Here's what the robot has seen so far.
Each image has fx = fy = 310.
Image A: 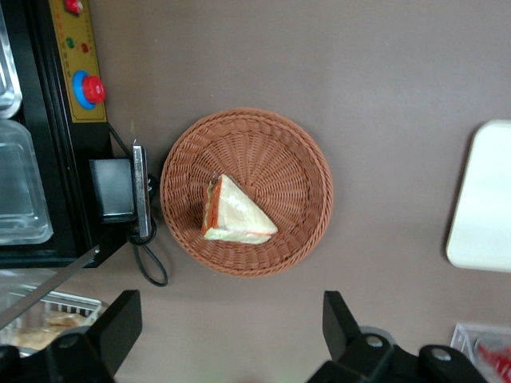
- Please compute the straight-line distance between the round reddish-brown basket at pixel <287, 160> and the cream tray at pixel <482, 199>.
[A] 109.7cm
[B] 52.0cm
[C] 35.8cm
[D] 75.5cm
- [C]
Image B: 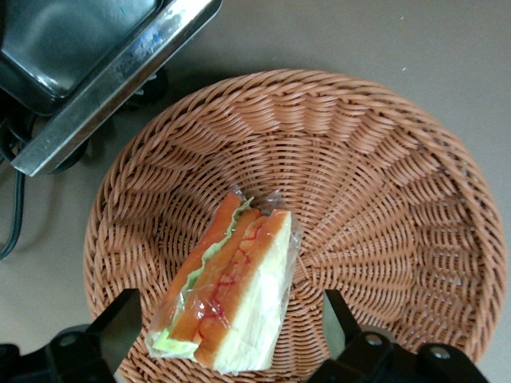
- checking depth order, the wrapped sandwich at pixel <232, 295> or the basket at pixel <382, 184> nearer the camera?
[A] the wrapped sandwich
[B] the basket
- [A]
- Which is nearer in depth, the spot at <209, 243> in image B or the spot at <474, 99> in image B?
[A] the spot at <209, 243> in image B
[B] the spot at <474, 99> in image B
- [A]
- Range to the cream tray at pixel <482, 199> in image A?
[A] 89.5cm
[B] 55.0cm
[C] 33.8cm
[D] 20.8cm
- [B]
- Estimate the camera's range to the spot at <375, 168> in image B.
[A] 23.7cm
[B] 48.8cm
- [A]
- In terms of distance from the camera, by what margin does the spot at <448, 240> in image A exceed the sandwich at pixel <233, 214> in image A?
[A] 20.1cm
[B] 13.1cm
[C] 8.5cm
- [C]
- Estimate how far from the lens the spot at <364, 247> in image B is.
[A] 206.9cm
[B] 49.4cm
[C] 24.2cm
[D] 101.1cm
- [C]
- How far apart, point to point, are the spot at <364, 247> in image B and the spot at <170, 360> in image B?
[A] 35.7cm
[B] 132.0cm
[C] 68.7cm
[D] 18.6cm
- [D]
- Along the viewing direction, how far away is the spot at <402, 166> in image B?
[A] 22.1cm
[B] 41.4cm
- [A]
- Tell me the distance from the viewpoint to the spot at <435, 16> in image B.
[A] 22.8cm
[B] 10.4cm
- [A]
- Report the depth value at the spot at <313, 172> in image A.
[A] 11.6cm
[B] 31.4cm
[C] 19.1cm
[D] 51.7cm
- [D]
